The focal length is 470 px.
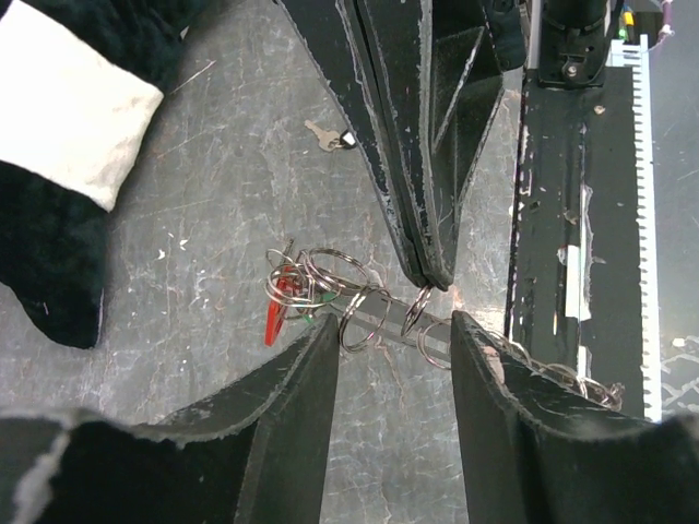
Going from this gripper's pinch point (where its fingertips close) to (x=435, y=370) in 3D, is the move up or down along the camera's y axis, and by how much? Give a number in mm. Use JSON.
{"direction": "down", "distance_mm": 76}

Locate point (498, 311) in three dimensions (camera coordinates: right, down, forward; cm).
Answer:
(13.5, 4.5, 41.6)

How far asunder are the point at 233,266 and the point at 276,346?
0.096m

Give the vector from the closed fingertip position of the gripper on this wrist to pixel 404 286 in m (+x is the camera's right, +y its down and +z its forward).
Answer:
(0.039, 0.004, 0.294)

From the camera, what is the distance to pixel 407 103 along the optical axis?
11.8cm

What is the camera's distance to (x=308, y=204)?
49.3 cm

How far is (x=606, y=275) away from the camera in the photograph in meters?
0.405

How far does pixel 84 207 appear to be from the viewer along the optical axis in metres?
0.464

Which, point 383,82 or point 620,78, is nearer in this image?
point 383,82

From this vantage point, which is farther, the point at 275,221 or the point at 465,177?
the point at 275,221

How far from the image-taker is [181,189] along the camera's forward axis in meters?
0.530

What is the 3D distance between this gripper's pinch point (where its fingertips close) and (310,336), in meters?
0.033

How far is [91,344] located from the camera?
0.462 meters

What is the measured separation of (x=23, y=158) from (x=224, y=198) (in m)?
0.169

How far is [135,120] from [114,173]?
0.208 ft

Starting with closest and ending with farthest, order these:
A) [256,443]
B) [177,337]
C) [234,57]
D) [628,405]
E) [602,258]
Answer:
[256,443] → [628,405] → [602,258] → [177,337] → [234,57]

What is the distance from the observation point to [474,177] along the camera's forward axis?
46.8 cm

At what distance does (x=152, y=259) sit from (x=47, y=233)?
95 millimetres

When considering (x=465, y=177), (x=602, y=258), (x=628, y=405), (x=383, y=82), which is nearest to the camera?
(x=383, y=82)

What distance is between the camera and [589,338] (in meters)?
0.389

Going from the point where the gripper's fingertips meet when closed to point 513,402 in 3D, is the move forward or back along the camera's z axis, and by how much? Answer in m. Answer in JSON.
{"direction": "back", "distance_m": 0.070}

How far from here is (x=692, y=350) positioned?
1.209ft

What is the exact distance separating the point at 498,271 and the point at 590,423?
0.378 metres

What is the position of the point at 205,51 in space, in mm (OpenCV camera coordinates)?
(-175, -259, 600)

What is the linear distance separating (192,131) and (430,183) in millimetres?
491

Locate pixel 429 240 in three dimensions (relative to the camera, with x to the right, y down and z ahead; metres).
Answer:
(0.022, -0.006, 0.129)

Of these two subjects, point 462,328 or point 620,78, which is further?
point 620,78
